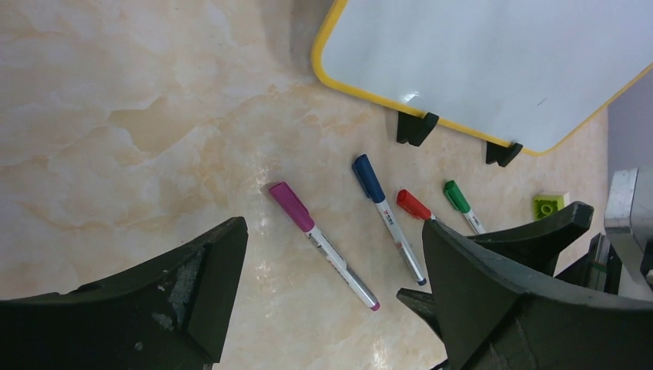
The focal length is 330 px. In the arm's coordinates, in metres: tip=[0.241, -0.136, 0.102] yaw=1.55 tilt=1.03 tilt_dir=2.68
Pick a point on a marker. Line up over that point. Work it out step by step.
Marker: at (282, 193)
Spot straight below the gripper: (254, 216)
Error right in the picture ≈ 0.017 m
Error up in the picture ≈ 0.015 m
Picture right, in the arm's axes = (cos(yaw), sin(yaw)) = (cos(1.55), sin(1.55)) = (0.021, 1.000)
Picture up, in the arm's axes = (-sin(yaw), cos(yaw)) = (-1.000, 0.021)
Move = error right × picture right + error up × picture up = 0.017 × (0.021, 1.000) + 0.015 × (-1.000, 0.021) = (-0.015, 0.017) m
Goal = tip + move = (0.241, -0.136) + (-0.015, 0.017) = (0.226, -0.119) m
Length of the move = √((-0.015)² + 0.017²) = 0.023 m
Lined up before the move (within 0.02 m)? 0.023 ≥ 0.02, so no
